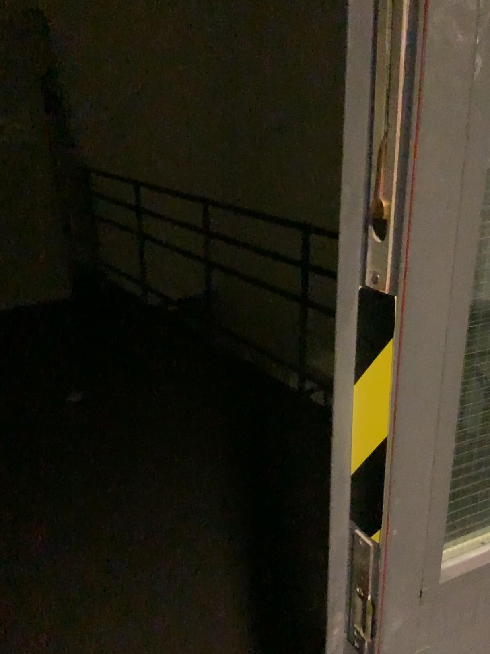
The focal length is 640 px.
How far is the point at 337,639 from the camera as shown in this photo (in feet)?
2.17

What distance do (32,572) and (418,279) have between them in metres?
1.98

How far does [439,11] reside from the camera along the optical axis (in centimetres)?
43

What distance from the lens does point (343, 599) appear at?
63 centimetres

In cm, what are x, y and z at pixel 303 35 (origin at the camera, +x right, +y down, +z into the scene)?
(41, -202, 445)

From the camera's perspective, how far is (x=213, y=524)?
2.33 meters

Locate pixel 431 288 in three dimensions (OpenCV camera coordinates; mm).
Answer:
(149, -31, 514)

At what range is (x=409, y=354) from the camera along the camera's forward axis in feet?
1.75

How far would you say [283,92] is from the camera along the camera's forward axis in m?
4.75

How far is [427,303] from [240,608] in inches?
66.2

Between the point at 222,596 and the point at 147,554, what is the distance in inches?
12.9

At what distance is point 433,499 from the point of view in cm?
58

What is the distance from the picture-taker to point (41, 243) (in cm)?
469

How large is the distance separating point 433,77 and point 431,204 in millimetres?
93

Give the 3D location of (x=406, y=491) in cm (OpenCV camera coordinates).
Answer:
(14, 14, 57)

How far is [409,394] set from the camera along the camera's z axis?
540 millimetres

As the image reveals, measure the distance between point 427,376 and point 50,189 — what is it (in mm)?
4504
